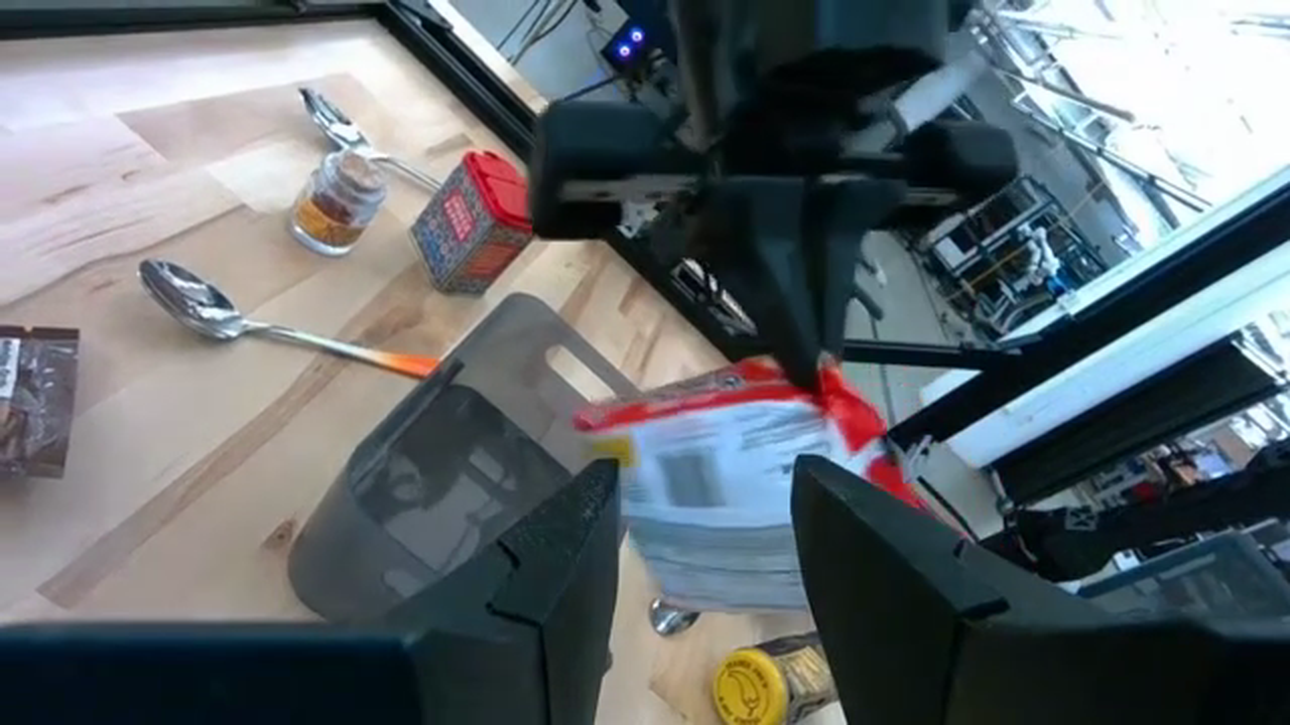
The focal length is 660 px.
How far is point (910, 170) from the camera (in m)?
0.26
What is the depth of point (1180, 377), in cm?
426.3
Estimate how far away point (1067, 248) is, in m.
4.58
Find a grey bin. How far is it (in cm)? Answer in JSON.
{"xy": [472, 452], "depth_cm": 39.9}
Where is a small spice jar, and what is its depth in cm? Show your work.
Position in the image: (343, 194)
Edge pixels: (311, 249), (365, 157)
Size in the image = √((365 - 311)² + (249 - 157)²) = 107 px
True size ≈ 6.6 cm
Depth = focal length · true size / size in the image = 660 · 6.6 / 107 = 40.7 cm
